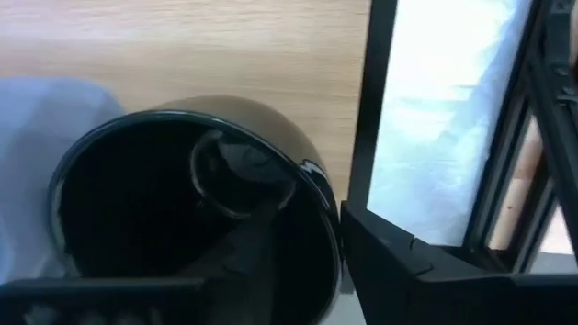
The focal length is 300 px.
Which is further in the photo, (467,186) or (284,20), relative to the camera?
(467,186)

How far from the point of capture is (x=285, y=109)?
0.572ft

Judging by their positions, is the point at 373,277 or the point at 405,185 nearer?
the point at 373,277

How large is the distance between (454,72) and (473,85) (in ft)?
0.082

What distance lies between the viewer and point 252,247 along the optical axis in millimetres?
70

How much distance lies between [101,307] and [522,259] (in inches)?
17.74

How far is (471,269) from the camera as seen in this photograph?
0.060 metres

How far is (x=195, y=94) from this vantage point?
0.578ft

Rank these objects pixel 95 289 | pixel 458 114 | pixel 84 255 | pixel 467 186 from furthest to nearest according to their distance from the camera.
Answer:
pixel 467 186 > pixel 458 114 > pixel 84 255 > pixel 95 289

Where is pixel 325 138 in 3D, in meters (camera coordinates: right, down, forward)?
(0.022, -0.015, 0.178)

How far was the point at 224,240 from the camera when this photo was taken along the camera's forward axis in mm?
75

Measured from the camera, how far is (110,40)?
169 mm

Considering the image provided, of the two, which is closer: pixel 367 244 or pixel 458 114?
pixel 367 244

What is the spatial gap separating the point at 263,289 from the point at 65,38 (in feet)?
0.615

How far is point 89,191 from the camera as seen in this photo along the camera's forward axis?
118 mm

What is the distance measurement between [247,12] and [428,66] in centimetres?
21.1

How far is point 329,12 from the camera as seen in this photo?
0.500 ft

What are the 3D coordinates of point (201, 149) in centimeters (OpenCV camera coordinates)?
(-4.8, -0.7, 16.3)

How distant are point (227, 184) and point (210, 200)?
0.013m

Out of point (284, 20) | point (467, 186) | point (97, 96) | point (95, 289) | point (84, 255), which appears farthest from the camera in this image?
point (467, 186)

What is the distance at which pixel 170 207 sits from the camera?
0.158 metres

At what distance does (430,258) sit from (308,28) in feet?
0.431

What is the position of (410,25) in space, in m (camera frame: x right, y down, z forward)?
(0.115, -0.130, 0.281)
